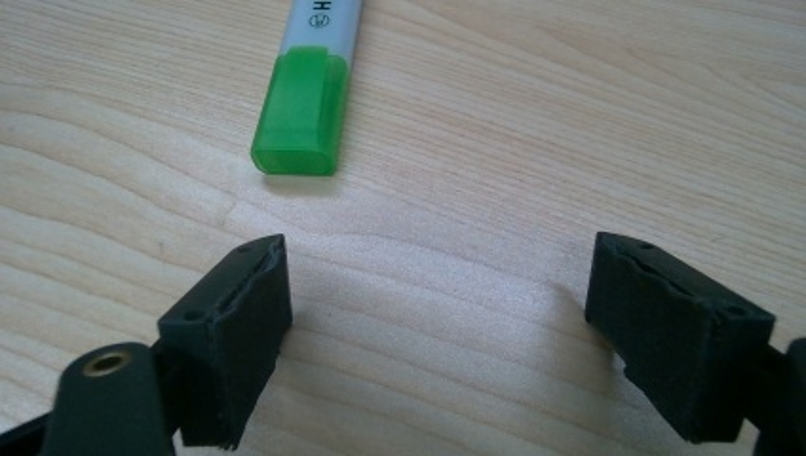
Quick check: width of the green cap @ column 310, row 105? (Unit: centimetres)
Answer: 2.3
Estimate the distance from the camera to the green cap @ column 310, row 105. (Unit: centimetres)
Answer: 12.2
